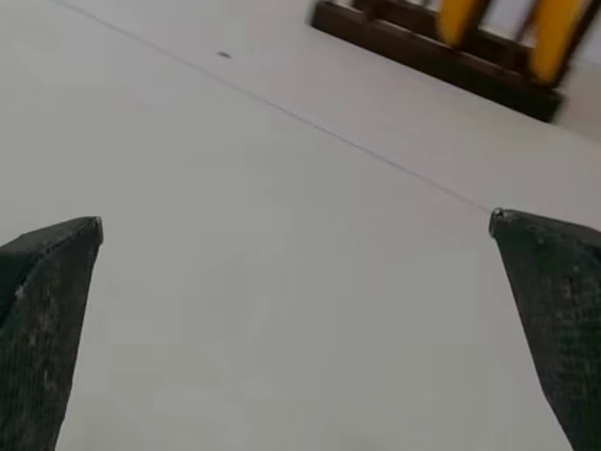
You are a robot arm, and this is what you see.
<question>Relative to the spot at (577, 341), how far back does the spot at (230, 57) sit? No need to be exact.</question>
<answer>Relative to the camera, the spot at (230, 57) is deeper than the spot at (577, 341) by 29 centimetres.</answer>
